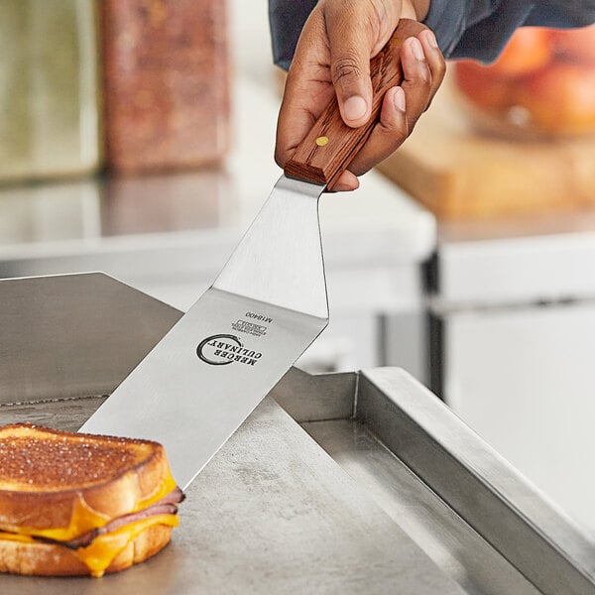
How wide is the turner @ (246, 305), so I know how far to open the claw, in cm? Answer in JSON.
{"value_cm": 6.2}

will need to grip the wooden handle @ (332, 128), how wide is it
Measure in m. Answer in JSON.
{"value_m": 0.030}

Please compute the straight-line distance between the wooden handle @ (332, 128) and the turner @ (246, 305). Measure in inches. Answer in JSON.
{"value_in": 5.5}

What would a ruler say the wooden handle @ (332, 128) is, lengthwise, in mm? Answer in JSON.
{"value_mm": 117}

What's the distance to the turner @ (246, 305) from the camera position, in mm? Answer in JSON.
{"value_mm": 1102}

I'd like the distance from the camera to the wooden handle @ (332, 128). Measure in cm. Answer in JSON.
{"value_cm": 117.4}

